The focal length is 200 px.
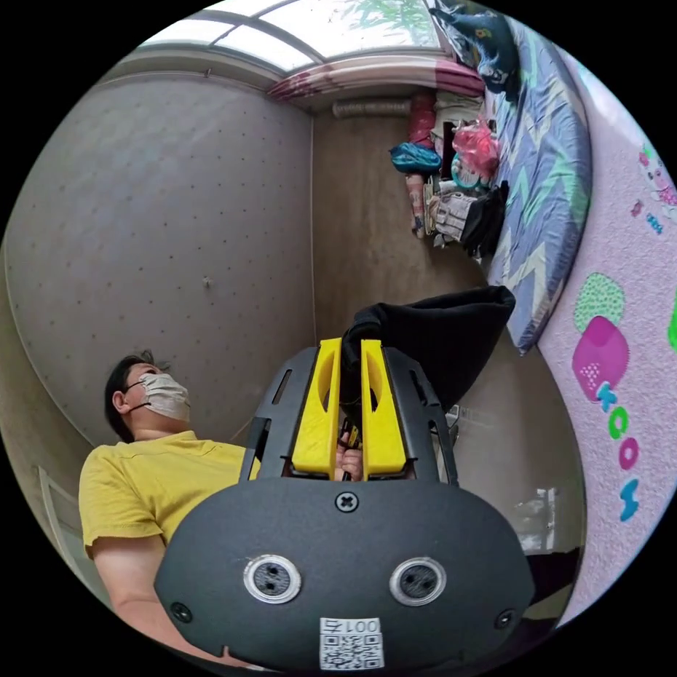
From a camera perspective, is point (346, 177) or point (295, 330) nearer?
point (346, 177)

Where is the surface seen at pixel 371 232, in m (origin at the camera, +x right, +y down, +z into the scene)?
(0.400, -1.297, 2.320)

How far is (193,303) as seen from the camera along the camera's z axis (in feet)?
5.242

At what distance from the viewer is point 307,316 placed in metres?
3.169

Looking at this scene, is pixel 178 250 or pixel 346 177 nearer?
pixel 178 250

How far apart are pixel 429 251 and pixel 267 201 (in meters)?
1.909

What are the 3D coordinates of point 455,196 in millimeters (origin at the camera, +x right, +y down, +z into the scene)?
(766, -943, 1043)

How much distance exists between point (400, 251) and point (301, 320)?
67.01 inches

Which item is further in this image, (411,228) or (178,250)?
(411,228)

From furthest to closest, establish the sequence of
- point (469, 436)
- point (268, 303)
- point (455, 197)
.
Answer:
point (268, 303) → point (469, 436) → point (455, 197)

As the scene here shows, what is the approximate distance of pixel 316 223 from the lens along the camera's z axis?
2.560 meters

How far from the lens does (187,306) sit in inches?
61.13

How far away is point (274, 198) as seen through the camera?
6.458ft

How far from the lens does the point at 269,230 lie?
2.083m

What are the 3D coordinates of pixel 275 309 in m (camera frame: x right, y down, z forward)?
(-0.800, -0.365, 2.538)

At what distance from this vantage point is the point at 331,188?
226.1cm

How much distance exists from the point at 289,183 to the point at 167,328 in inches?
82.00

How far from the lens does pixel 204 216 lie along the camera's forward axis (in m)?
1.413

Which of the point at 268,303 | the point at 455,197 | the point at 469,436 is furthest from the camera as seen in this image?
the point at 268,303

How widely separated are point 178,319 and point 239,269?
2.572 ft

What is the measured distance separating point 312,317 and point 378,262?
1381 mm

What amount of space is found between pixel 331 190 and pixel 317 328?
6.898ft

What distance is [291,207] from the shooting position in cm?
222.2
